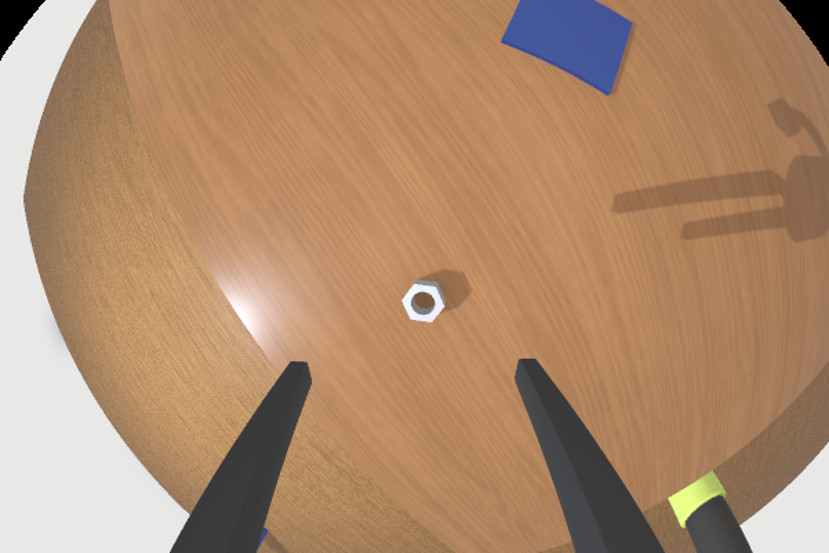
Please say whether the tile @ column 570, row 35 lies to the right of the robot's hand. (yes/no)
yes
For a student exercise: find the displacement, in the gripper frame, from the fingertips to the spot at column 225, row 48.
16.9 cm to the left, then 21.5 cm up, then 16.7 cm forward
Distance between end-effector fingertips and the nut @ column 420, row 310?
approximately 10.5 cm
Is the separation between the spot at column 625, row 345 and the tool tip below 13 cm? (yes/no)
no
What's the horizontal offset of the spot at column 493, row 355 from the tool tip in this view?
6.2 cm to the right
